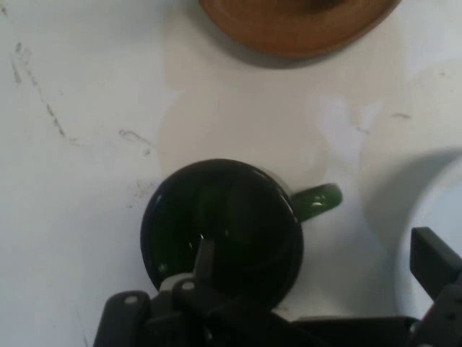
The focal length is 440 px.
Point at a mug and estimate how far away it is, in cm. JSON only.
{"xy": [227, 202], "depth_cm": 30.0}
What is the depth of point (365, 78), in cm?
28.9
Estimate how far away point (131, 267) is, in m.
0.334
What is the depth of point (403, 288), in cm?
29.0
